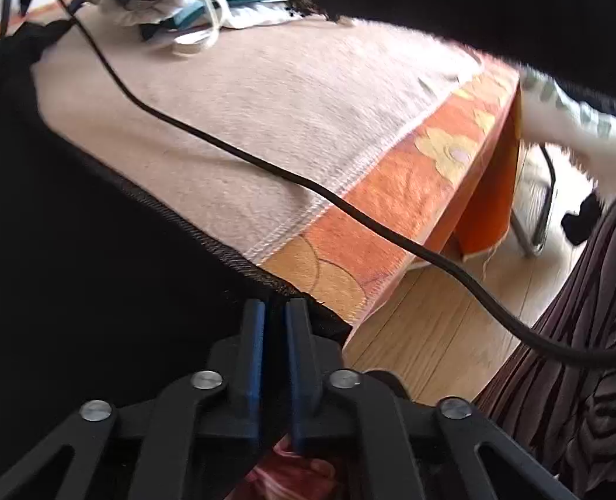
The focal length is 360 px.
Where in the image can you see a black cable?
[282,174]

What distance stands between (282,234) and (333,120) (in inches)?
4.15

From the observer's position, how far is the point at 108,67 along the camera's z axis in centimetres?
22.4

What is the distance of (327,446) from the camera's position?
67 mm

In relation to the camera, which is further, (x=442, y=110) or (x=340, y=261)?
(x=442, y=110)

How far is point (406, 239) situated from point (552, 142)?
0.514 meters

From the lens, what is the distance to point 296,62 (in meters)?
0.273

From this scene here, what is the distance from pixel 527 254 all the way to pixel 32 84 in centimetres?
89.8

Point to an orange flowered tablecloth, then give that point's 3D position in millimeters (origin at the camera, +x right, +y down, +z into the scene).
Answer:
(434, 174), at (79, -45, 210)

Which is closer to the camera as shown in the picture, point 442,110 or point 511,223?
point 442,110

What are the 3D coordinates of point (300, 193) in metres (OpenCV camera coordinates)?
(-0.003, -0.028, 0.174)

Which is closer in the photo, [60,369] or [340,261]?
[60,369]

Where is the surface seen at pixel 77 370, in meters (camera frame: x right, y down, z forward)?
(-0.075, 0.042, 0.097)

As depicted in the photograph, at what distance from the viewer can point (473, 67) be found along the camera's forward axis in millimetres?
379

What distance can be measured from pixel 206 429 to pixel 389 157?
186 mm

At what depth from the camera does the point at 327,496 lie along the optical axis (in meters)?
0.340

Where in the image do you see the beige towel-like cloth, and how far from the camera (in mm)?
[258, 104], 218 mm

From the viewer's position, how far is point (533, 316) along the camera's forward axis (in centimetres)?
63.1

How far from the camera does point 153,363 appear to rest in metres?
0.106

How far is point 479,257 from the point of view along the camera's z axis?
0.697 m
